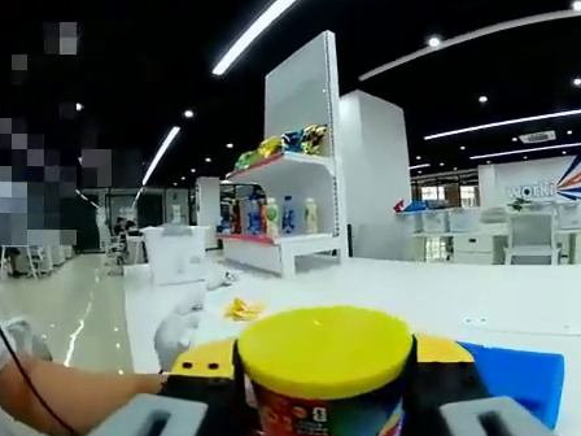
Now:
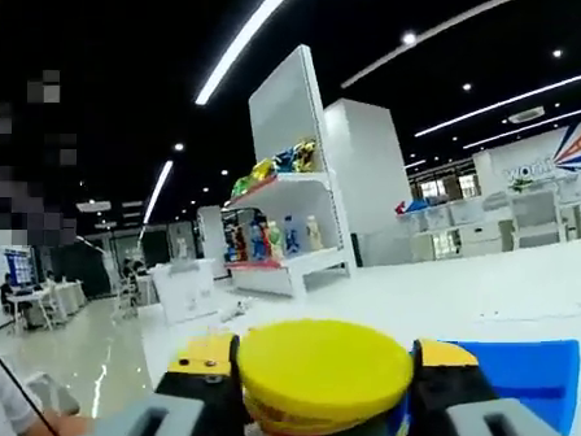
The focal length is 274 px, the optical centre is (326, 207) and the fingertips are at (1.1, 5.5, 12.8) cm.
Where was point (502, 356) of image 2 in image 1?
[488, 359]
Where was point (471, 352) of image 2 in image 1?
[467, 349]
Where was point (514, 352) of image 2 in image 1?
[500, 357]
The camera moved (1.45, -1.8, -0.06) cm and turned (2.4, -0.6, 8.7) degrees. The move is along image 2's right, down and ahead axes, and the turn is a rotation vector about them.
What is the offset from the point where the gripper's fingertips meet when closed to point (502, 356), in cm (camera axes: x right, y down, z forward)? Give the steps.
Match in image 1: (488, 359)
Lens distortion: significant, but it mostly cancels in the depth
Without the rotation = (488, 359) rotated by (-2.4, 0.6, -8.7) degrees = (518, 348)
Parallax in x = 518 - 502 = 16 px
Pixels from centre = 518 - 326 = 192 px
Depth = (focal length * move right - pixels from centre * move ahead) / parallax = (274 * 1.45 - 192 * (-0.06)) / 16 = (397.3 - (-11.52)) / 16 = 408.82 / 16 = 25.6 cm
Right of the camera: about 22.3 cm
Down from the camera: about 18.8 cm
From the fingertips = (right, down, depth) - fingertips = (22.3, 18.8, 25.6) - (1.1, 5.5, 12.8) = (21.2, 13.3, 12.8) cm
Would the fingertips close on that exact spot? no
